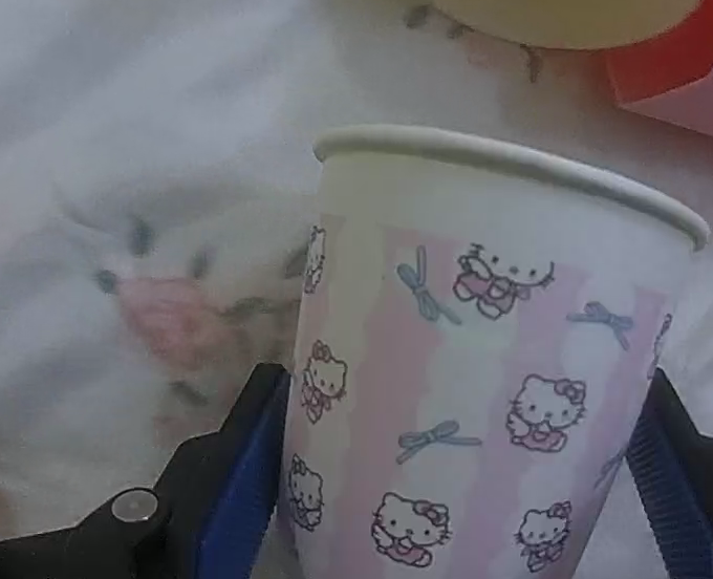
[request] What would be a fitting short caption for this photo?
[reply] Gripper around a Hello Kitty cup
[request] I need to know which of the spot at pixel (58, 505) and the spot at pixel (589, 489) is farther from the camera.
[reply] the spot at pixel (58, 505)
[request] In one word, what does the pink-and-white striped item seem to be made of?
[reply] Paper
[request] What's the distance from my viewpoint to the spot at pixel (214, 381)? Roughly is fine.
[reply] 14 centimeters
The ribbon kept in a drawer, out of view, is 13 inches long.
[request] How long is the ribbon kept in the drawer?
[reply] The ribbon is 13 inches long.
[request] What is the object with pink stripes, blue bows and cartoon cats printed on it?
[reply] It is a cup.
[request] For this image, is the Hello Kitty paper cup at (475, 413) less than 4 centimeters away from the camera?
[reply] no
